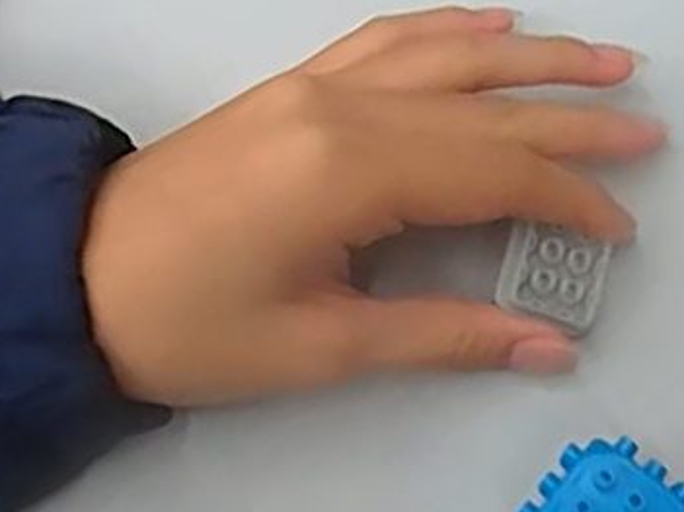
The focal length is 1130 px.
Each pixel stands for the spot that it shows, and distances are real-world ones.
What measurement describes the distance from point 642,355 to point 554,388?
0.025 metres

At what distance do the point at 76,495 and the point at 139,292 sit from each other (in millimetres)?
70

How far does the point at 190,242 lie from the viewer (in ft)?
0.836

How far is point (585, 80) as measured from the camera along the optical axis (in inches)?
11.18

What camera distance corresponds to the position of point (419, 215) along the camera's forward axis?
250 millimetres

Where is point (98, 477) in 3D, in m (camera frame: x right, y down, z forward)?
(-0.059, 0.054, 0.299)

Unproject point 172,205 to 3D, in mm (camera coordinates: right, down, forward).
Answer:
(-37, -12, 259)

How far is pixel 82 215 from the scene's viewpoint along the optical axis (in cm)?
26.7

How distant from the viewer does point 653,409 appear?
0.277 meters

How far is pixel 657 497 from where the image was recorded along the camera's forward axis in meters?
0.241

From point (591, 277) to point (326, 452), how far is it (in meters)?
0.078

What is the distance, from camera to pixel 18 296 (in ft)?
0.856

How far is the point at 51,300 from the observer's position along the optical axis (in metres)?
0.260

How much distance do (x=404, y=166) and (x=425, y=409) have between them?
6.9cm

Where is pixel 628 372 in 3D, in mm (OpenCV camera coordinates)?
(72, 30, 280)

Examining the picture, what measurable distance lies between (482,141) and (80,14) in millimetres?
142

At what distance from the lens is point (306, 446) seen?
28.8 cm
